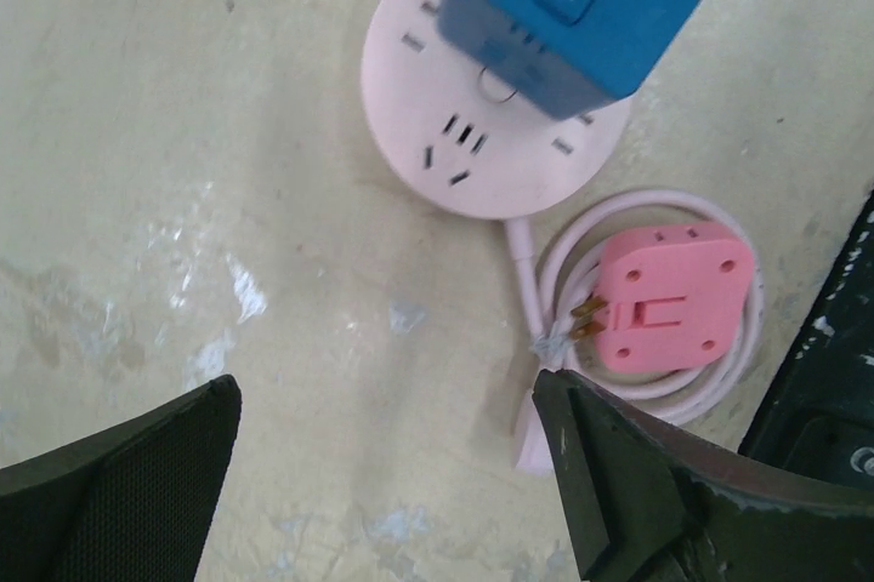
[request] Does the pink plug have a width smaller than 3 cm?
A) No
B) Yes
[reply] A) No
[request] Okay, so there's the blue cube socket. Is the pink plug closer to the camera than that, or farther?
A) farther
B) closer
[reply] A) farther
[request] is the blue cube socket down or up from the pink plug in the frame
A) up
B) down
[reply] A) up
[request] Must the pink plug go left or right to be in the horizontal centre of the picture?
A) left
B) right
[reply] A) left
